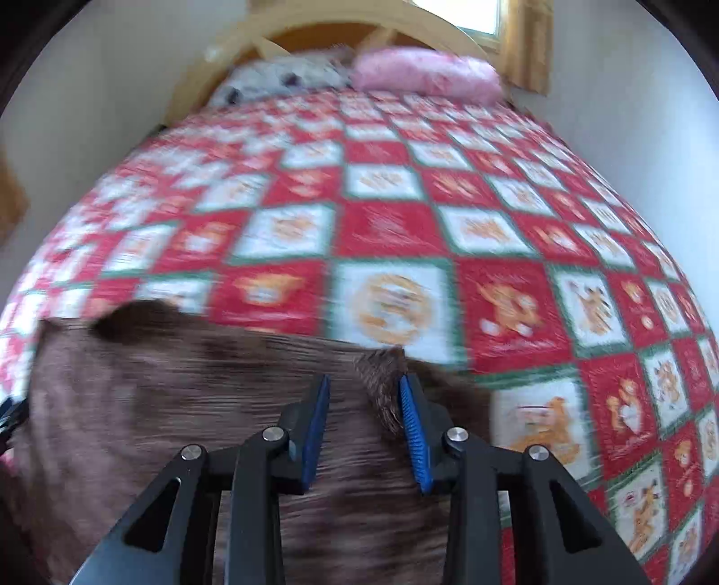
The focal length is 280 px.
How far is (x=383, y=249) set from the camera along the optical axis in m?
0.220

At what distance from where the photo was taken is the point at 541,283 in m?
0.202

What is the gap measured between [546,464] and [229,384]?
0.468 ft

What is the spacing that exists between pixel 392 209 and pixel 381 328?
14.1 centimetres

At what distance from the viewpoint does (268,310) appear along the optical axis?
0.601 ft

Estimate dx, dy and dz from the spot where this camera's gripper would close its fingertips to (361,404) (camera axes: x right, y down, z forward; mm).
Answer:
(-2, 10, 1)

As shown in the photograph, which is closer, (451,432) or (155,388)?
(451,432)

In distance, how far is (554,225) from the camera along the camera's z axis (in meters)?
0.260

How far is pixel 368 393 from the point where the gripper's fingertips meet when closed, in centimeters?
0.8

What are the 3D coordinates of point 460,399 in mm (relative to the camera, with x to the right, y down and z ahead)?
(51, 47, 131)

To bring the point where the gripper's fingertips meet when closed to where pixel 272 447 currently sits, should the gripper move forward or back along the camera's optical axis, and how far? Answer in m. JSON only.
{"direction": "back", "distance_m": 0.062}

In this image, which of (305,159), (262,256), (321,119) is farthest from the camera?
(321,119)

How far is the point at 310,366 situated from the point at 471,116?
30.29 inches

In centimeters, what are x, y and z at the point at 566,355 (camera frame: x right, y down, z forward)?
(15.1, 3.4, 16.1)

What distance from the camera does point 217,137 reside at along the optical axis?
493 millimetres

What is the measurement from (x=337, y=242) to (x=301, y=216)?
2.32 inches

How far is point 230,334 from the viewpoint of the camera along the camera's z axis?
0.152 m

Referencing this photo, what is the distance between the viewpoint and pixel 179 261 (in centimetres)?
21.8

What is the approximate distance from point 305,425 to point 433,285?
14.7 cm

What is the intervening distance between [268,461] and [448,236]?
0.224 metres

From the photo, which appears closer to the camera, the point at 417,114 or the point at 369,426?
the point at 369,426

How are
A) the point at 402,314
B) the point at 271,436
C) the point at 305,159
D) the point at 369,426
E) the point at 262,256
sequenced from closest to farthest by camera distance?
1. the point at 271,436
2. the point at 369,426
3. the point at 402,314
4. the point at 262,256
5. the point at 305,159

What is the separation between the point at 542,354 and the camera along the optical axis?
16.3cm

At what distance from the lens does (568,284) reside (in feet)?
0.664

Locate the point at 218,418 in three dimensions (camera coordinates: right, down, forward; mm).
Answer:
(-74, 56, 120)

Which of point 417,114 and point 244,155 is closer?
point 244,155

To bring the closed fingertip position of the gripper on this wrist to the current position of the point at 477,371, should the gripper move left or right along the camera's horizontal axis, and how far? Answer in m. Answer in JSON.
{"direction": "right", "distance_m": 0.071}
